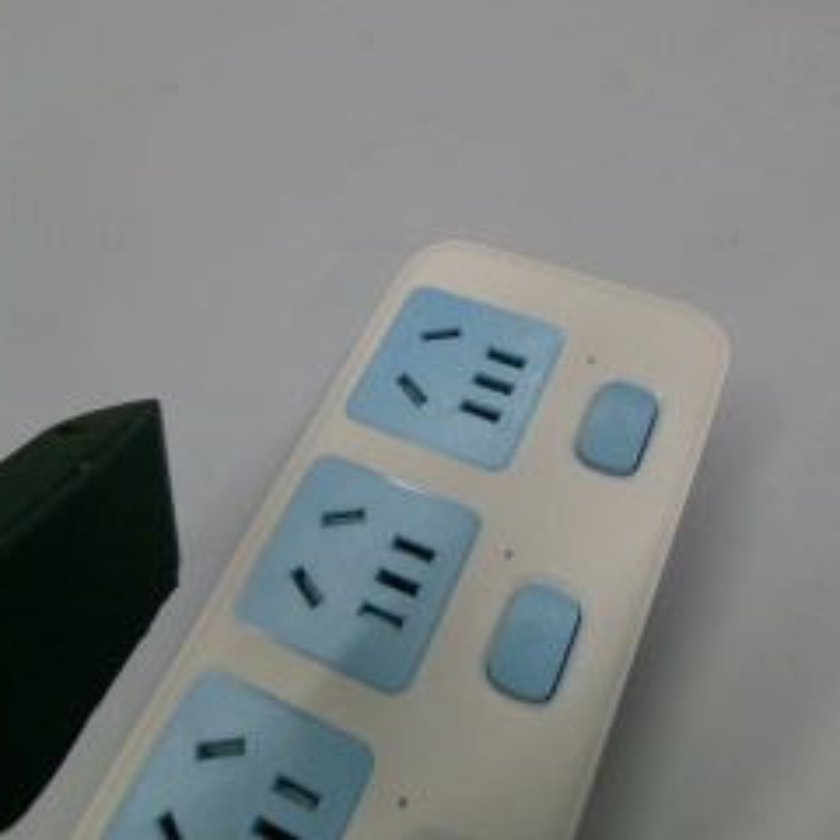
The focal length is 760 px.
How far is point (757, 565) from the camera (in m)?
0.157
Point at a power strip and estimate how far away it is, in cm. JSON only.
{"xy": [502, 579], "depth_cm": 12.9}
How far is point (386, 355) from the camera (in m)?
0.152
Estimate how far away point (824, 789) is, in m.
0.137
